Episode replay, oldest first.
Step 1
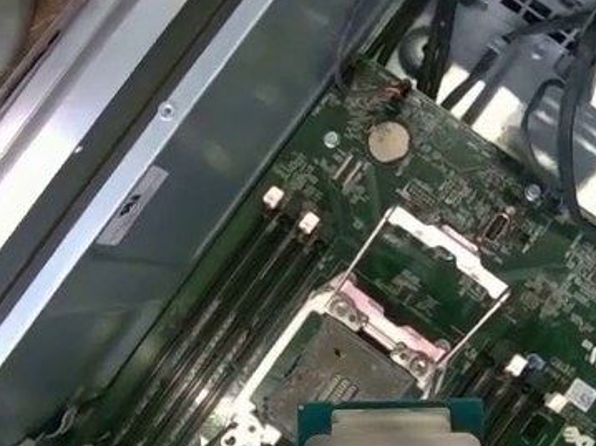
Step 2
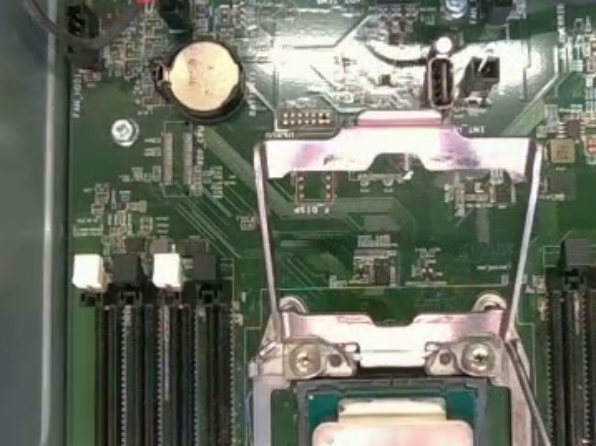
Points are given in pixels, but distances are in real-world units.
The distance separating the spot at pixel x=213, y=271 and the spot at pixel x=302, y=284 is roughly 27 millimetres.
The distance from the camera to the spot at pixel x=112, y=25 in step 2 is 193 millimetres.
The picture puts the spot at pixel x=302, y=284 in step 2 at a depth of 184 millimetres.
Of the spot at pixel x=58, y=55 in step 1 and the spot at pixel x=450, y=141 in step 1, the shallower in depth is the spot at pixel x=450, y=141 in step 1.
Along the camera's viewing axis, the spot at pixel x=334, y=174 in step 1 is 322 millimetres out.
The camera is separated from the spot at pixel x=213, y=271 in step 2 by 169 millimetres.
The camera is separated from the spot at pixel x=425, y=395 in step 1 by 302 millimetres.
